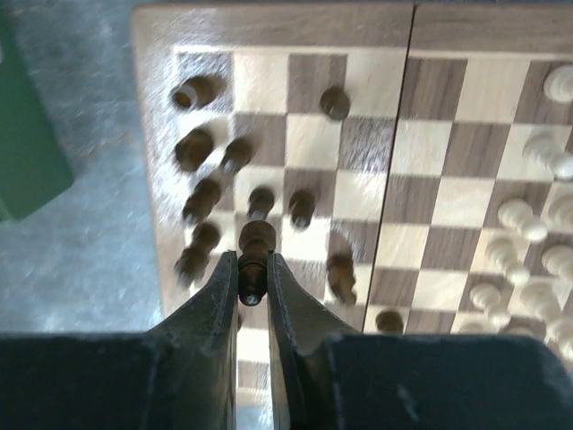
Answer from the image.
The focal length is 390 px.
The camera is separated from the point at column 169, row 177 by 23.2 cm.
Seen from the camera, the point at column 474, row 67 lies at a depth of 19.7 cm.
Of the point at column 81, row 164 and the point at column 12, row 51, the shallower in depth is the point at column 12, row 51.
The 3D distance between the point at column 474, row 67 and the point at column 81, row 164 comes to 24.6 cm.
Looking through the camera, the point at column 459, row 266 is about 24.5 cm away.
